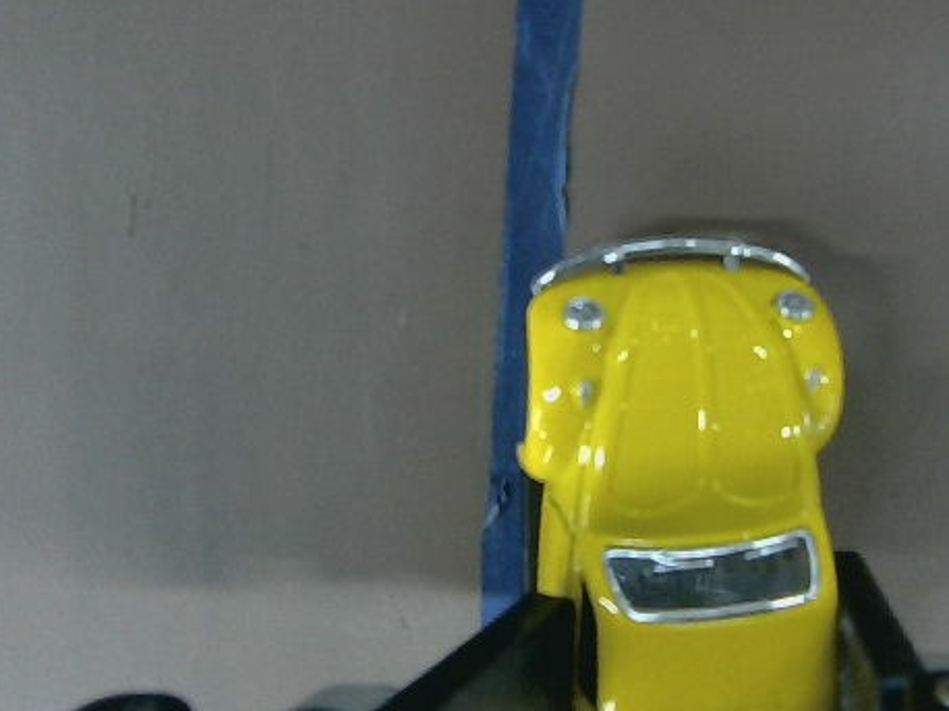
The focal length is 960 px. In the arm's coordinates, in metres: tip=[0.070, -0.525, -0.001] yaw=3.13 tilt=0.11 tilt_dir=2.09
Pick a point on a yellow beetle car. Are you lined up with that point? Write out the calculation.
Yellow beetle car: at (686, 378)
Going straight down, the gripper lands at: (675, 587)
Gap right in the picture ≈ -0.002 m
Gap up in the picture ≈ 0.048 m
Picture right, in the arm's axes = (cos(yaw), sin(yaw)) = (cos(3.13), sin(3.13)) = (-1.000, 0.012)
Picture up, in the arm's axes = (-sin(yaw), cos(yaw)) = (-0.012, -1.000)
Move = gap right × picture right + gap up × picture up = -0.002 × (-1.000, 0.012) + 0.048 × (-0.012, -1.000) = (0.001, -0.048) m
Goal = tip + move = (0.070, -0.525) + (0.001, -0.048) = (0.071, -0.573) m
Distance to move = √(0.001² + (-0.048)²) = 0.048 m
Lined up (within 0.02 m)? 0.048 ≥ 0.02, so no
